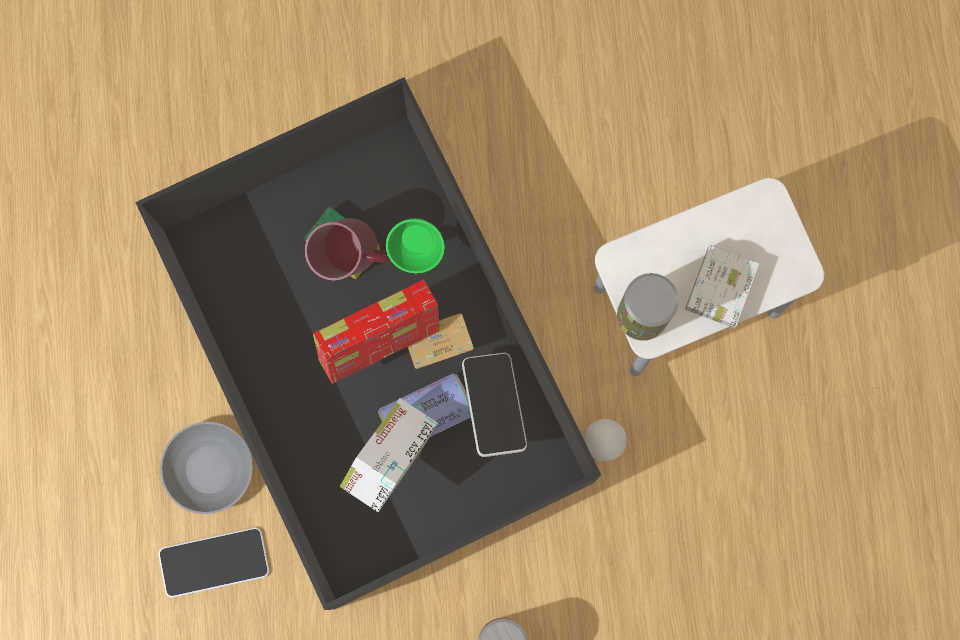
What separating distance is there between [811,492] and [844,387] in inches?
6.19

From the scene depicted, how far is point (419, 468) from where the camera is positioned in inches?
94.92

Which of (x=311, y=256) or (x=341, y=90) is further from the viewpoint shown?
(x=341, y=90)

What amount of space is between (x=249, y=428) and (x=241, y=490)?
114mm

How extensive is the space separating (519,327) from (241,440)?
0.42 meters

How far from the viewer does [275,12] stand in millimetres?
2521

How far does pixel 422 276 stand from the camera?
2.46 metres

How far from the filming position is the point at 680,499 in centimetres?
240.7

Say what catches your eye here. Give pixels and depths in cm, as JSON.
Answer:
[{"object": "box", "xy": [722, 286], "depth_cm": 217.6}]

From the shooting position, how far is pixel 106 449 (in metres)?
2.42

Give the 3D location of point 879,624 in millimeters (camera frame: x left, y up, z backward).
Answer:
(-554, -423, -2379)

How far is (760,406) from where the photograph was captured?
7.966 feet

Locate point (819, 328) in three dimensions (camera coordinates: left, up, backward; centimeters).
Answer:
(-48.4, -1.2, -244.6)

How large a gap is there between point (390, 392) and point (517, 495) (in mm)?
231

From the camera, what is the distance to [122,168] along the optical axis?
8.148 ft

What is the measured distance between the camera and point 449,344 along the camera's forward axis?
238.0 centimetres
